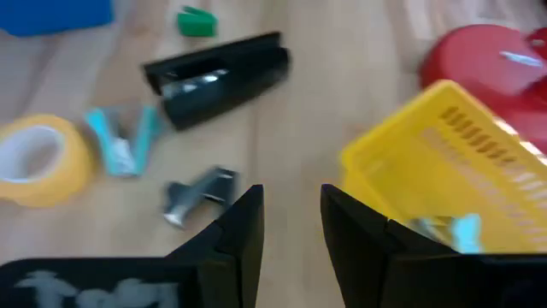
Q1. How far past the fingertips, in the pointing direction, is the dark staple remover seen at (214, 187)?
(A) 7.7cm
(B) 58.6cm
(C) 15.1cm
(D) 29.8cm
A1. (A)

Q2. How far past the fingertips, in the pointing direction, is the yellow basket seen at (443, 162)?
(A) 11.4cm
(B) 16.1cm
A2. (A)

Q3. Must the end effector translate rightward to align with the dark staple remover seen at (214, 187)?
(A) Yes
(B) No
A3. (B)

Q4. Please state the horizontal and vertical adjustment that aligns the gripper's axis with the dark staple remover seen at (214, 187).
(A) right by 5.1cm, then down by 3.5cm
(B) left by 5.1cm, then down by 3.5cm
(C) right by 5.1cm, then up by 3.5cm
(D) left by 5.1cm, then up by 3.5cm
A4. (B)

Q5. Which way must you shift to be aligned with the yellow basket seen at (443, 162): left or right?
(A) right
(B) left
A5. (A)

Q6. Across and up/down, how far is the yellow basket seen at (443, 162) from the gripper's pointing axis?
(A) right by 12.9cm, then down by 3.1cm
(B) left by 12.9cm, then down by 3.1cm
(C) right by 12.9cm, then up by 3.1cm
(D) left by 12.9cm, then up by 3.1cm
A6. (A)

